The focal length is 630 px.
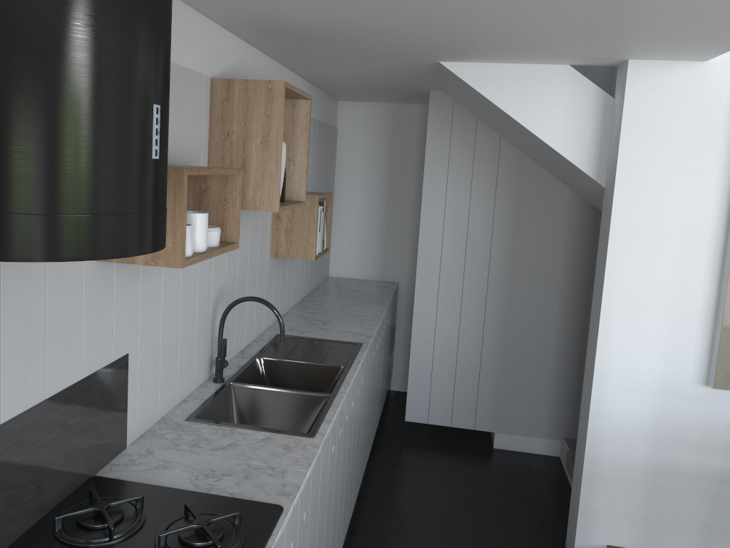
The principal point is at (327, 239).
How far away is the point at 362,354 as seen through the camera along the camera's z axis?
3022mm

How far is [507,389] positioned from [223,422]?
2486 millimetres

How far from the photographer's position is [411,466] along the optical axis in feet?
12.5

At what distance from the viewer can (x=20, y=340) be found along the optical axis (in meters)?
1.40

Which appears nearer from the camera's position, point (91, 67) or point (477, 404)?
point (91, 67)

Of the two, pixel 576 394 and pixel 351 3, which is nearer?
pixel 351 3

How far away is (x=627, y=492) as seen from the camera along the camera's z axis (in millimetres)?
2828

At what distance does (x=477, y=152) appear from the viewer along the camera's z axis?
396 cm

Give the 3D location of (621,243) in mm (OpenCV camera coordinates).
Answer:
(1266, 15, 2724)

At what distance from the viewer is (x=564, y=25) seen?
2116 mm

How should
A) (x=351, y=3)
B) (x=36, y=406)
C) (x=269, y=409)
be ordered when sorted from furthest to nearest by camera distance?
(x=269, y=409)
(x=351, y=3)
(x=36, y=406)

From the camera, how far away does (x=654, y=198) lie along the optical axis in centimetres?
268

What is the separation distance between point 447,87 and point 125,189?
292cm

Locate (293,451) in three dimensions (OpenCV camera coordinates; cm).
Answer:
(-11, 66, 197)

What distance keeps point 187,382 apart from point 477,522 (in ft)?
5.97

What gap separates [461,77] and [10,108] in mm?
2376

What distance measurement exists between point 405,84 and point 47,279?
9.11 ft

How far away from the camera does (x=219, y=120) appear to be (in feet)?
7.75

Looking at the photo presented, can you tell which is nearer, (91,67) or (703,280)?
(91,67)

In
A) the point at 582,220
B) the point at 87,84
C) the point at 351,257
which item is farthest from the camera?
the point at 351,257

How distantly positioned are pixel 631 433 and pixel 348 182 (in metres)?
2.84

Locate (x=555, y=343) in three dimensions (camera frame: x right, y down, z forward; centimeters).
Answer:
(144, 65, 399)

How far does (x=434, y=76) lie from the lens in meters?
3.42
